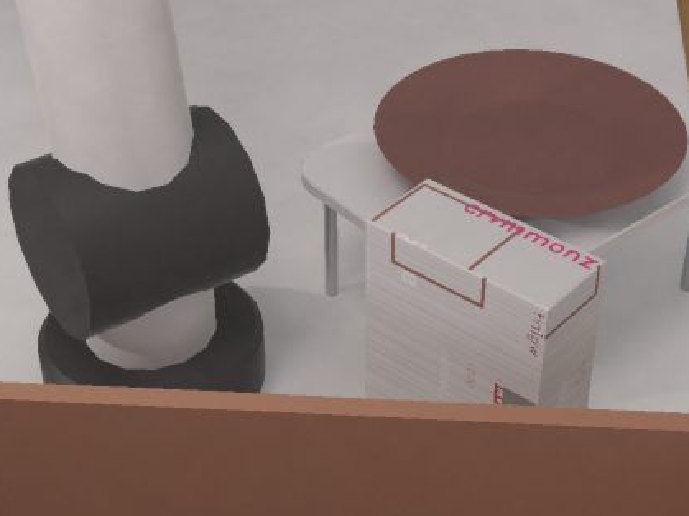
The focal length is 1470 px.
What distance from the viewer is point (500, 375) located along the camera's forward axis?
1.895 ft

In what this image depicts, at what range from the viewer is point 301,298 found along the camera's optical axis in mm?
812

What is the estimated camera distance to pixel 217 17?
3.520 feet

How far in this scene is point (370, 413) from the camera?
49.2cm

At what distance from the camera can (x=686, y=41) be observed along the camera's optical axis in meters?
2.376

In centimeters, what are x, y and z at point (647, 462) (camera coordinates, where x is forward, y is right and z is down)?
(49.4, 10.2, 6.9)

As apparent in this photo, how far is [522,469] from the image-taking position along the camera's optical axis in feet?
1.642

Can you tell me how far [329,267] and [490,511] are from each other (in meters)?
0.304

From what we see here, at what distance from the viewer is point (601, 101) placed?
79.3cm

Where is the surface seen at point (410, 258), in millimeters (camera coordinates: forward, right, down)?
(581, 26, 0)

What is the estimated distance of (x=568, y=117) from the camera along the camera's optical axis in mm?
789

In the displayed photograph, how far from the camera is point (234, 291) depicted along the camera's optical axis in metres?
0.761

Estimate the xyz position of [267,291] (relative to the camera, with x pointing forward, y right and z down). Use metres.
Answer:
(0.817, -0.043, 0.019)

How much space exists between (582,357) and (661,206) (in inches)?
6.66
